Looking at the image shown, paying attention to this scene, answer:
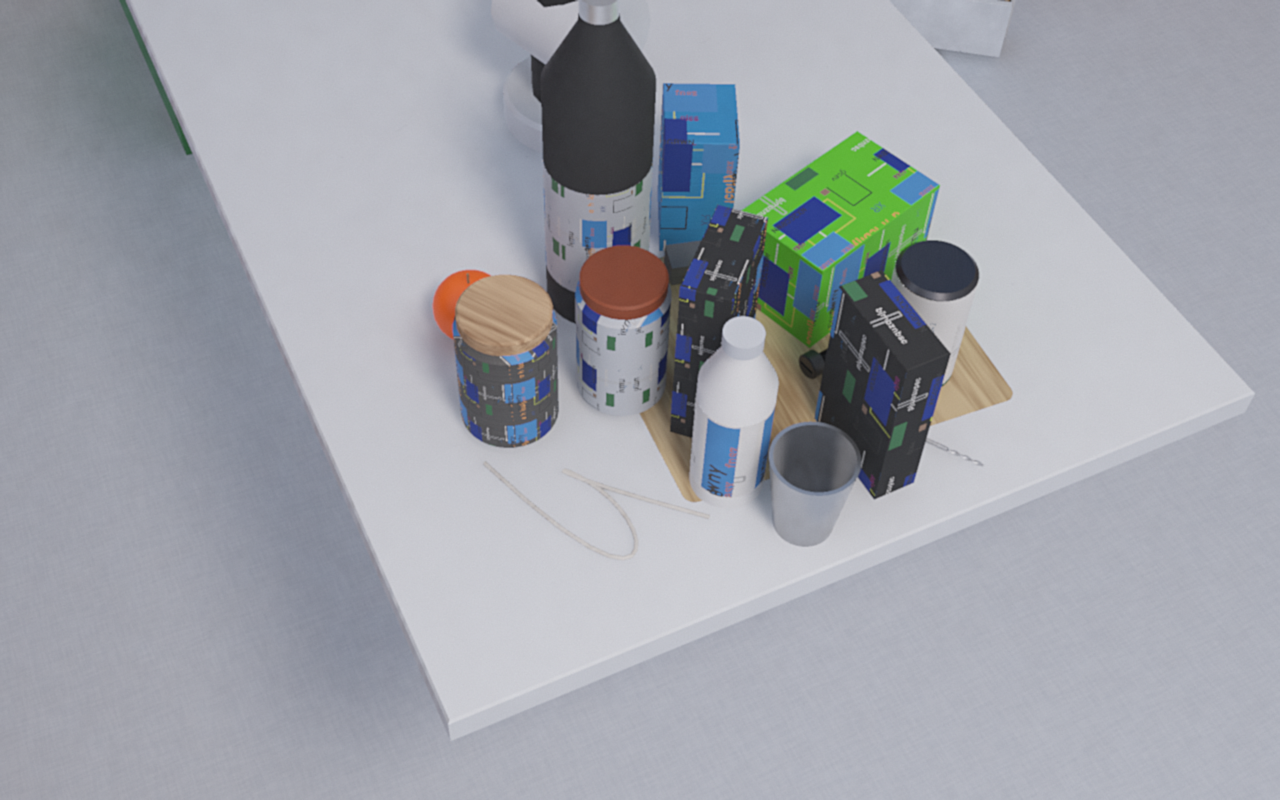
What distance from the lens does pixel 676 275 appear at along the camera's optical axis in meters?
1.335

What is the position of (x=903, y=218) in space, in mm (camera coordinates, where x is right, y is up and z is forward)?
(221, 152, 1281)

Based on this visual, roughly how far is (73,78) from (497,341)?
1.753 m

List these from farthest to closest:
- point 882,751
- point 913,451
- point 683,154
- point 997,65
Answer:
1. point 997,65
2. point 882,751
3. point 683,154
4. point 913,451

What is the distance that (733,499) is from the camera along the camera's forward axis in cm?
118.6

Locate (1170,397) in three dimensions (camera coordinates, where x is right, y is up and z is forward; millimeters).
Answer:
(444, 2, 1280)

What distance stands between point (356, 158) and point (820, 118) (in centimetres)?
44.8

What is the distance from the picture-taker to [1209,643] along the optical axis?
1.951m

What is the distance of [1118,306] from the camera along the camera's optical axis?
1.344 m

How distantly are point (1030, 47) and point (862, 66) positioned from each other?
1283mm

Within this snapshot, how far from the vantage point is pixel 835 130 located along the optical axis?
58.23 inches

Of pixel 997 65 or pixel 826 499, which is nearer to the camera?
pixel 826 499

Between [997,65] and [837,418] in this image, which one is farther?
[997,65]

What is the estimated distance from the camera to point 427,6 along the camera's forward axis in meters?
1.583

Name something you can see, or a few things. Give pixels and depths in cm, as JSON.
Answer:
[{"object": "cup", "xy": [810, 470], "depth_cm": 118.0}]

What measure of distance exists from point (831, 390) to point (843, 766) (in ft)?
2.541

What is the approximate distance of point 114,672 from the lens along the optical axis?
1.883 m

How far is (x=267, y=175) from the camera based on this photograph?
55.82 inches
